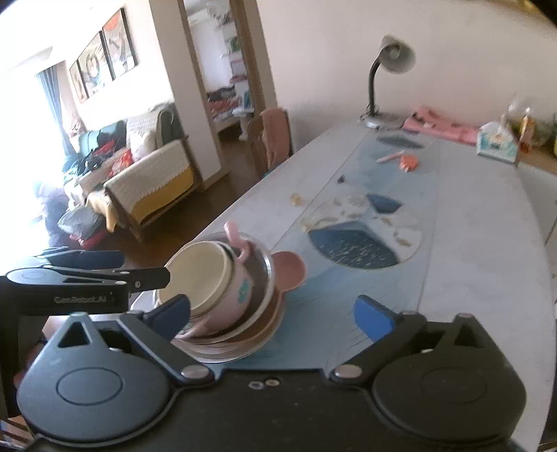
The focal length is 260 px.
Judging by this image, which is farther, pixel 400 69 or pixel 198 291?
pixel 400 69

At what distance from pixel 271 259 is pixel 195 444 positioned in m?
0.322

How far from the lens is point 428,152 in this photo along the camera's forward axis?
0.729 m

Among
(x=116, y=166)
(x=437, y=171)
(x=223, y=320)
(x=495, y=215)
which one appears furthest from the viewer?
(x=116, y=166)

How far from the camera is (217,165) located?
8.223 feet

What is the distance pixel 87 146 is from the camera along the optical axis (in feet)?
9.240

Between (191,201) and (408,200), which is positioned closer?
(408,200)

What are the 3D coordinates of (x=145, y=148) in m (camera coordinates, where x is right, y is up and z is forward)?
(-1.063, 0.734, 1.871)

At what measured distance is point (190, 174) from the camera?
2.093 meters

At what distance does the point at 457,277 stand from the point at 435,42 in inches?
42.88

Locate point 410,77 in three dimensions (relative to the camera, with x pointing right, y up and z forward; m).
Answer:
(0.648, 0.755, 0.924)

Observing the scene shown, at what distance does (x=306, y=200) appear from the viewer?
61.8 centimetres

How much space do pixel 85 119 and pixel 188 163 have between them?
9.189 ft

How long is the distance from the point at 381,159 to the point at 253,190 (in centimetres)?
40.0

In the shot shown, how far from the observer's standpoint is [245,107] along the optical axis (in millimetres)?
3143

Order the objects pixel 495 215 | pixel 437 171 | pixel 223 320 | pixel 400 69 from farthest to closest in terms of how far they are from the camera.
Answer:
pixel 400 69
pixel 437 171
pixel 495 215
pixel 223 320

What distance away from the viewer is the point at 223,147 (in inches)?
130.92

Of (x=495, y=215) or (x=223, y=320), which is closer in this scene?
(x=223, y=320)

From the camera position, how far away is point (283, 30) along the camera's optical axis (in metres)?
1.075

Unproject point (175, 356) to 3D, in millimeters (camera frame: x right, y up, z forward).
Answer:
(-26, -32, 61)

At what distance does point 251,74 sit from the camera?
2.574 metres

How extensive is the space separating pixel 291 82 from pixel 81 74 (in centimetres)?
332.2

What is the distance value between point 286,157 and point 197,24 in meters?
3.121
